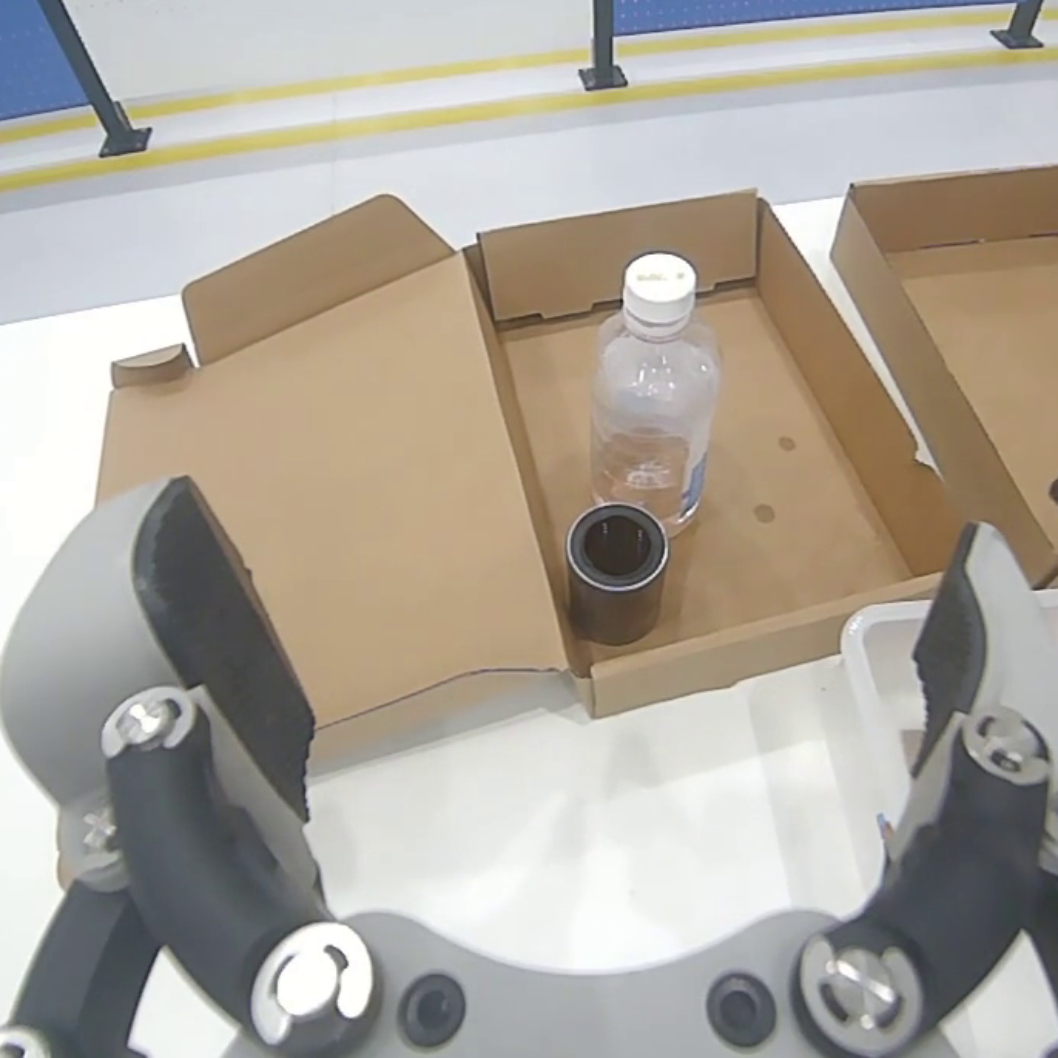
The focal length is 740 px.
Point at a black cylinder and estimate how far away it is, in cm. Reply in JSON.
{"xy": [619, 549], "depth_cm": 38.3}
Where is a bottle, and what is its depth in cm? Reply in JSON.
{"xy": [653, 357], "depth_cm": 32.9}
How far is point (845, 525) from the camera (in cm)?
45.2
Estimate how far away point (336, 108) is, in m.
2.244
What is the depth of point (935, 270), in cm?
57.6
